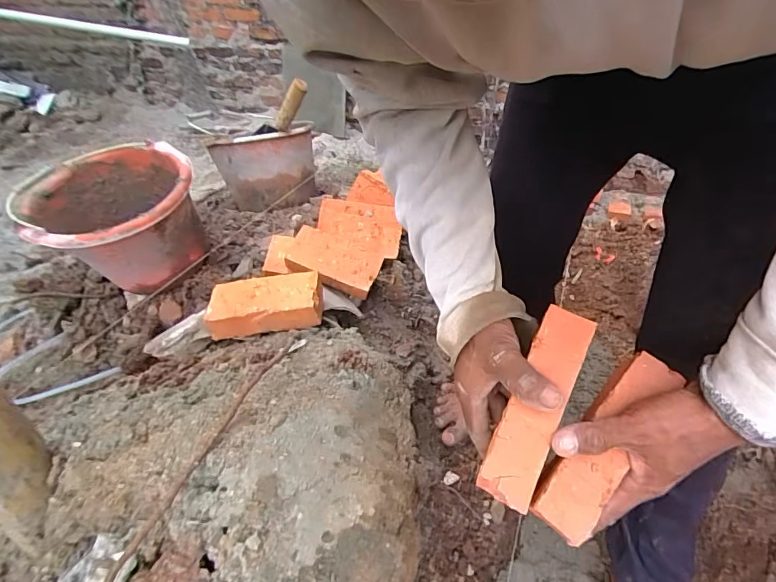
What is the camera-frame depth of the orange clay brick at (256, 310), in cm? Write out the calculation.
Opposite edges: (204, 314), (322, 297)
Real size parallel to the image plane ≈ 17.8 cm
Apparent size = sqrt((322 - 204)^2 + (314 - 297)^2) = 119 px
Focal length ≈ 460 px
Distance from the camera = focal length * real size / apparent size = 460 * 17.8 / 119 = 68.8 cm
